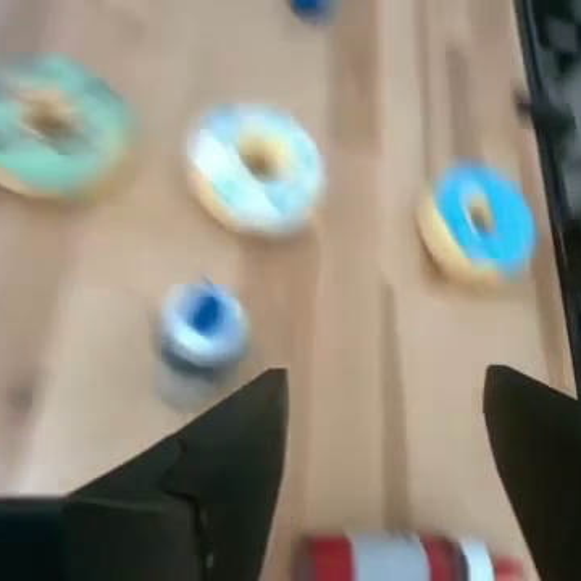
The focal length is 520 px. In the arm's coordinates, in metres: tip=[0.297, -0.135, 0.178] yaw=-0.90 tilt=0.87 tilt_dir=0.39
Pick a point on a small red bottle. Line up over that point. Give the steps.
Small red bottle: at (336, 557)
Spot straight below the gripper: (252, 490)
Offset right in the picture ≈ 0.036 m
Offset up in the picture ≈ -0.031 m
Picture right, in the arm's axes = (cos(yaw), sin(yaw)) = (cos(-0.90), sin(-0.90)) = (0.622, -0.783)
Picture up, in the arm's axes = (-sin(yaw), cos(yaw)) = (0.783, 0.622)
Move = offset right × picture right + offset up × picture up = 0.036 × (0.622, -0.783) + (-0.031) × (0.783, 0.622) = (-0.002, -0.047) m
Target = tip + move = (0.297, -0.135) + (-0.002, -0.047) = (0.295, -0.182) m
Length of the move = √((-0.002)² + (-0.047)²) = 0.047 m
Lined up already (within 0.02 m)? 0.047 ≥ 0.02, so no
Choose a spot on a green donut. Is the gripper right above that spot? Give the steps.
Green donut: at (42, 118)
Spot straight below the gripper: (252, 490)
Offset right in the picture ≈ -0.135 m
Offset up in the picture ≈ 0.180 m
Picture right, in the arm's axes = (cos(yaw), sin(yaw)) = (cos(-0.90), sin(-0.90)) = (0.622, -0.783)
Picture up, in the arm's axes = (-sin(yaw), cos(yaw)) = (0.783, 0.622)
Move = offset right × picture right + offset up × picture up = -0.135 × (0.622, -0.783) + 0.180 × (0.783, 0.622) = (0.057, 0.218) m
Target = tip + move = (0.297, -0.135) + (0.057, 0.218) = (0.354, 0.083) m
Length of the move = √(0.057² + 0.218²) = 0.225 m
Lined up (within 0.02 m)? 0.225 ≥ 0.02, so no
